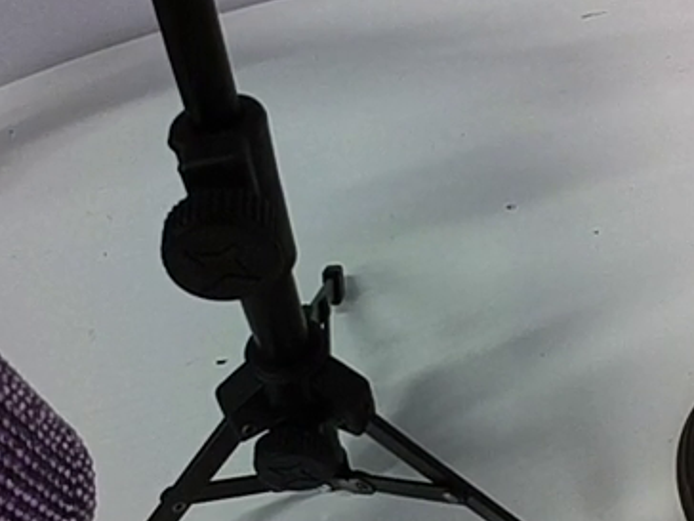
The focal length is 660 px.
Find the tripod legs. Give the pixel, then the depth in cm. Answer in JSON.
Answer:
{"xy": [288, 418], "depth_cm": 17.8}

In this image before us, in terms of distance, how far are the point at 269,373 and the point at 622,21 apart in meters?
0.452

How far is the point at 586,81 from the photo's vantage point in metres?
0.416

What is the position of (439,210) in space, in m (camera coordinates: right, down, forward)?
(0.048, -0.026, 0.338)

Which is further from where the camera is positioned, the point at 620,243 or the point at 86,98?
the point at 86,98

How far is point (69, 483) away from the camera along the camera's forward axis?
97mm

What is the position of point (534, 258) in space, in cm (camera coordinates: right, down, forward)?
(9.0, -0.1, 30.7)

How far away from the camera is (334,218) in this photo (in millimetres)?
342

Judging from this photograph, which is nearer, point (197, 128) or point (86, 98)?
point (197, 128)

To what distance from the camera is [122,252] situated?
34.5 centimetres

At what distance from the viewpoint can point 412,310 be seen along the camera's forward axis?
0.293 meters

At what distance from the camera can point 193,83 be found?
0.380 ft

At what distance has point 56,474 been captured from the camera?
0.094 meters

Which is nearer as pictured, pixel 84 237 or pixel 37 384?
pixel 37 384

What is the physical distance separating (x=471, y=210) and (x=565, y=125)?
101mm

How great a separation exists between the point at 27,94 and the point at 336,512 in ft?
1.470

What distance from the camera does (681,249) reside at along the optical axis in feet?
0.984

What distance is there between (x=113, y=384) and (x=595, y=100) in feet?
1.095
